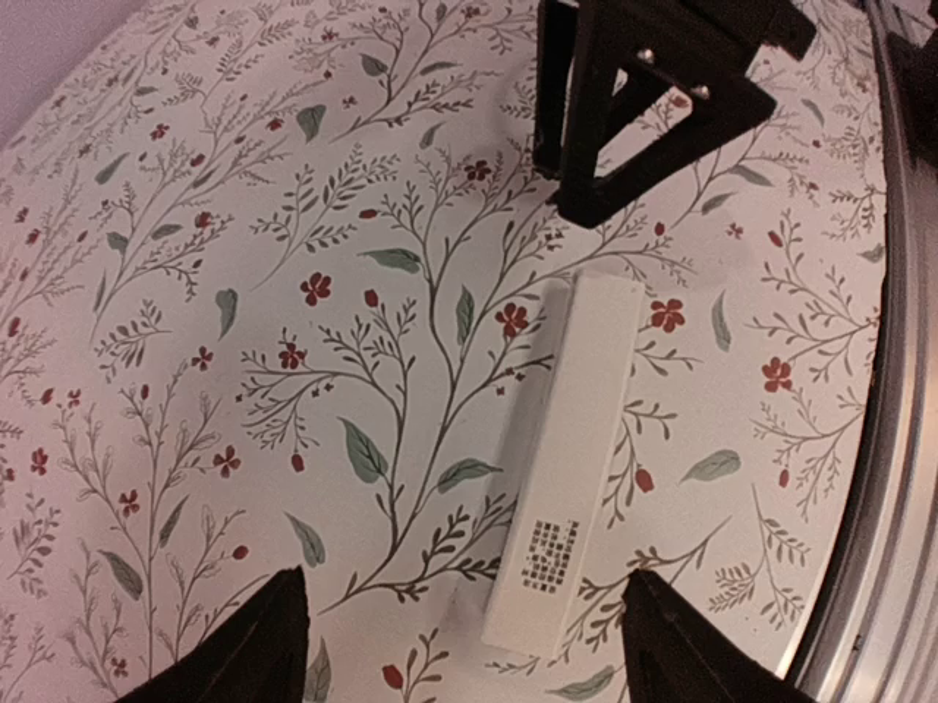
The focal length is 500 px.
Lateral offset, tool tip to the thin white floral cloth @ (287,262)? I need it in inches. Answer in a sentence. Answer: The TCP must translate sideways to align with the thin white floral cloth @ (287,262), by 3.6 in to the left.
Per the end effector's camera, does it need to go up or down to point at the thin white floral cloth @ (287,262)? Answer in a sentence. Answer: In the wrist camera image, pointing straight at the thin white floral cloth @ (287,262) requires the gripper to move up.
